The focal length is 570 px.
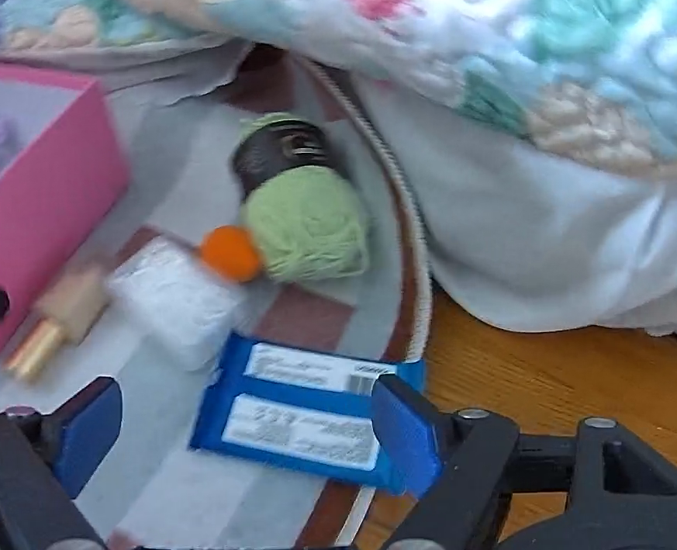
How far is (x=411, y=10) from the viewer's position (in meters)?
0.238

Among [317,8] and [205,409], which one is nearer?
[317,8]

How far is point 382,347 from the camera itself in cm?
36.0

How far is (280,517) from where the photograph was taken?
0.299 meters

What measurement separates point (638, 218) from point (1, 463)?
0.927 feet

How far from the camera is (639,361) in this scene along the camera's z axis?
0.364m

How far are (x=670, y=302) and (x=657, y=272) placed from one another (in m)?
0.070

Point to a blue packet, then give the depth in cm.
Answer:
[299, 423], 31.8 cm

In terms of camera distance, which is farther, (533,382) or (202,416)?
(533,382)

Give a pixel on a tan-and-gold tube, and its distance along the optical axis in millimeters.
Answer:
(59, 326), 344 millimeters

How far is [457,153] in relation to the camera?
31.7 centimetres

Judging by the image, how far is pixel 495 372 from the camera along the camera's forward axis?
0.361 metres

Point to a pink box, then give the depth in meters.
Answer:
[51, 186], 0.360 meters

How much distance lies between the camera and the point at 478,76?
0.244 meters

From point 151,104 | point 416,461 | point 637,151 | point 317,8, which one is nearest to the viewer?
point 416,461

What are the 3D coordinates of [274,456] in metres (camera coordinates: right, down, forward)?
(-0.033, 0.100, 0.308)

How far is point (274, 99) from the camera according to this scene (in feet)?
1.530

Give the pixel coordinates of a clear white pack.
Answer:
(175, 302)

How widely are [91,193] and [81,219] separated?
0.022 meters

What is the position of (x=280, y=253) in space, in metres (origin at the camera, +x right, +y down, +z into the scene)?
(-0.035, -0.013, 0.344)

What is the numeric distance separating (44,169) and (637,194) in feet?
1.171
